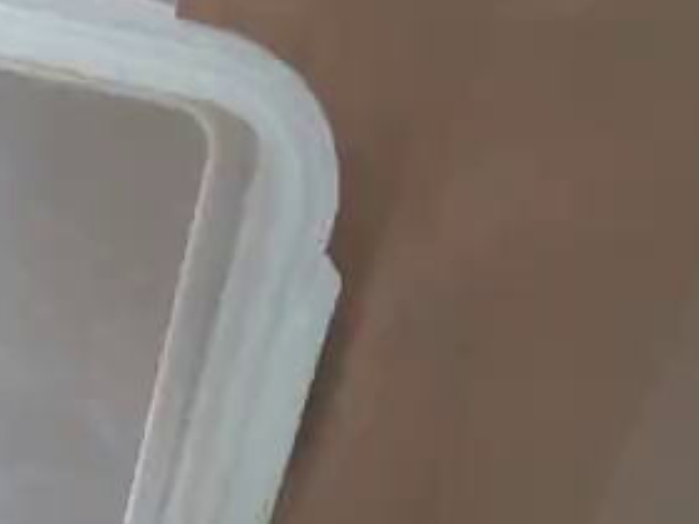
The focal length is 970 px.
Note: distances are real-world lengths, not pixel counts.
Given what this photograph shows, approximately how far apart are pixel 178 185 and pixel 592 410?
0.445 ft

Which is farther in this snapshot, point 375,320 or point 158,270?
point 375,320

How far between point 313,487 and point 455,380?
0.052 metres

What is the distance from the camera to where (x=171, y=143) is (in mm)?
230

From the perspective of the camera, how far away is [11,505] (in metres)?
0.253

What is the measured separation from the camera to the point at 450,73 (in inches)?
9.56

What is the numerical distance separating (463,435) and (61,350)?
0.116m

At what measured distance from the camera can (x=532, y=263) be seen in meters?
0.263

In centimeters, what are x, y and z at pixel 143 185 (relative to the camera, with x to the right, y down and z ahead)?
(-5.0, -1.8, 23.2)

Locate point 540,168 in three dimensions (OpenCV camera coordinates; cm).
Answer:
(4.8, -2.3, 25.4)

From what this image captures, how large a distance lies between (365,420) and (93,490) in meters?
0.079

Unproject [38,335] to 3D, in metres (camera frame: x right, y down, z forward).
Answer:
(-0.079, 0.019, 0.239)

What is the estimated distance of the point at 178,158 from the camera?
0.759 ft

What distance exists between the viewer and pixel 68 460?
25.3cm

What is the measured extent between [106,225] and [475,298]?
10.0cm

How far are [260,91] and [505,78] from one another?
0.115 metres

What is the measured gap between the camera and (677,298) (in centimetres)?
27.3

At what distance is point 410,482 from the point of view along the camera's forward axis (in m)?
0.283

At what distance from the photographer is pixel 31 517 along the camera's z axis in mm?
256
